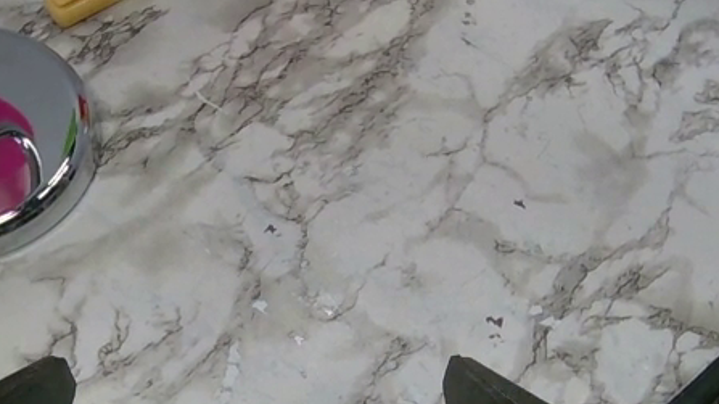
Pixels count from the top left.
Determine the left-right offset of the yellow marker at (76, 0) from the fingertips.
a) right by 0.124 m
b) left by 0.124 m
b
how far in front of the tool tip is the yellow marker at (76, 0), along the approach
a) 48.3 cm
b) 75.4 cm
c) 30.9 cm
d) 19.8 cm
c
